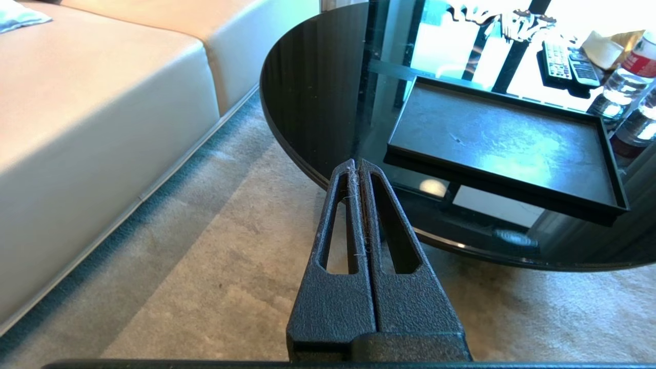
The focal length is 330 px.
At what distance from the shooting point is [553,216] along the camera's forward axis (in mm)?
467

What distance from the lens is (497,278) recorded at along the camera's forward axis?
88.6cm

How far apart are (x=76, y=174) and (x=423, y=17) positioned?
3.127 ft

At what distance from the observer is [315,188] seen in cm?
107.7

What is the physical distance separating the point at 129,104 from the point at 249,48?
492 mm

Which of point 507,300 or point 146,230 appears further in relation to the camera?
point 146,230

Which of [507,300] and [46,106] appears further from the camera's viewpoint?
[507,300]

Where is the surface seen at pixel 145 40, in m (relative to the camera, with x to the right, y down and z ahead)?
(-0.471, -0.389, 0.854)

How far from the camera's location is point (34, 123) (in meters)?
0.600

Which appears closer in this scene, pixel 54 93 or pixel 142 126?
pixel 54 93

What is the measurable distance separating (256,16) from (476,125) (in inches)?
31.78

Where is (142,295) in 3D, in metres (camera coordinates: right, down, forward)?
(-0.466, 0.262, 0.832)

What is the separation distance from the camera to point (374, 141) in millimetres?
567

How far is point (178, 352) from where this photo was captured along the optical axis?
0.735 meters

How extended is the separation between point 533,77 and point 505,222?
18.80 inches

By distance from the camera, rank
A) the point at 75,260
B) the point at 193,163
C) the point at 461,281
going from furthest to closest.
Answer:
the point at 193,163 > the point at 461,281 > the point at 75,260

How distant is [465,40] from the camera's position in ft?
2.847

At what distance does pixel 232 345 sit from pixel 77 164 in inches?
19.55

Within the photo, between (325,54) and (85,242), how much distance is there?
0.692 m

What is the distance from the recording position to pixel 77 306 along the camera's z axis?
818mm

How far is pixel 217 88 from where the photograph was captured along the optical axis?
1.029m

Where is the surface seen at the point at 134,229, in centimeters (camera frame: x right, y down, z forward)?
(-56.5, 11.2, 96.7)

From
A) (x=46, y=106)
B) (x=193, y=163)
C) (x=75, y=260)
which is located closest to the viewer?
(x=46, y=106)
